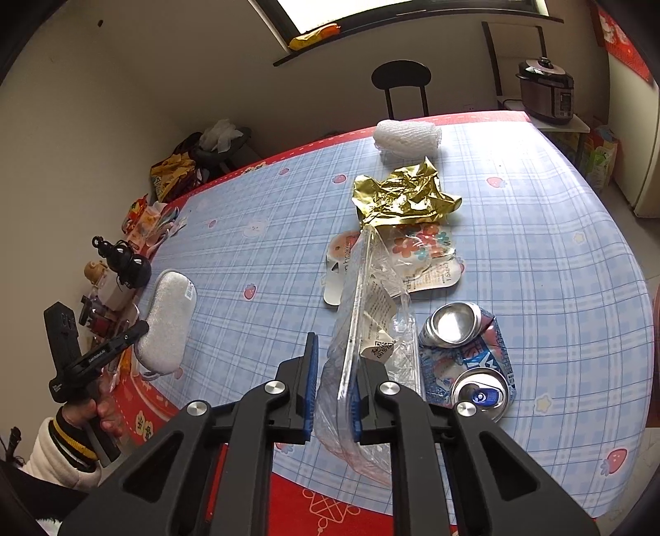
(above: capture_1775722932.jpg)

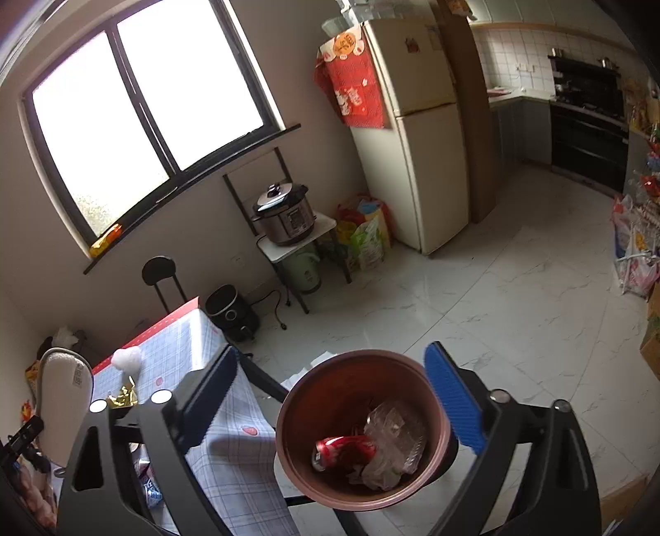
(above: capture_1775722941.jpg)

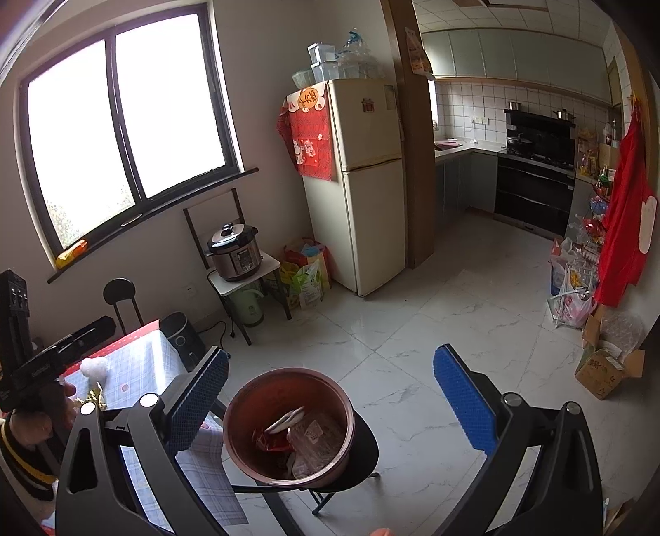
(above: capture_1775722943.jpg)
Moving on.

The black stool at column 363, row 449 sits 53.5 cm from the camera.
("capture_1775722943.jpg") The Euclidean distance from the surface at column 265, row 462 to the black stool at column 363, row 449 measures 25.5 cm.
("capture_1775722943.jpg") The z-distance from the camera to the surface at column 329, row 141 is 120.6 cm.
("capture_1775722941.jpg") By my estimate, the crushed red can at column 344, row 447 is 33.9 cm from the camera.
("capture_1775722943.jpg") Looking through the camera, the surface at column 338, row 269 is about 176.4 cm away.
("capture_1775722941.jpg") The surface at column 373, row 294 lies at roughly 142.2 cm from the camera.
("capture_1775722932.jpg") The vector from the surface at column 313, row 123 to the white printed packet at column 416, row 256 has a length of 124.7 cm.
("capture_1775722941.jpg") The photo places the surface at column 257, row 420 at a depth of 37.1 cm.
